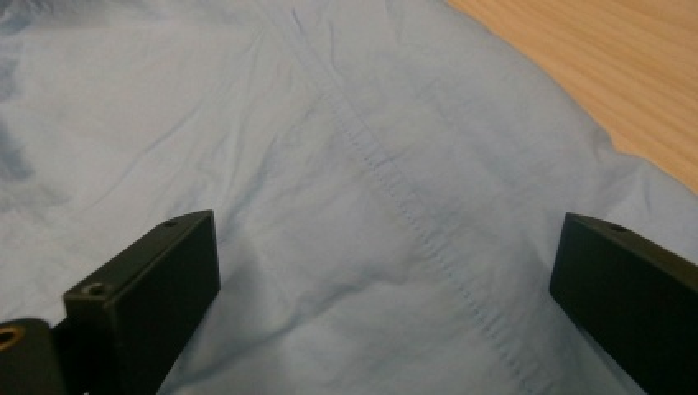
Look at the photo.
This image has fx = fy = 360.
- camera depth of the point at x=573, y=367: 7.5 cm
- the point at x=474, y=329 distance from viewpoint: 8.0 cm
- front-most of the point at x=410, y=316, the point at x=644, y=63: The point at x=410, y=316
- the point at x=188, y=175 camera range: 10.2 cm
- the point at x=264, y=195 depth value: 9.8 cm
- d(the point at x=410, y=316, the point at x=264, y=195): 4.9 cm
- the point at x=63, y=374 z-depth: 4.7 cm
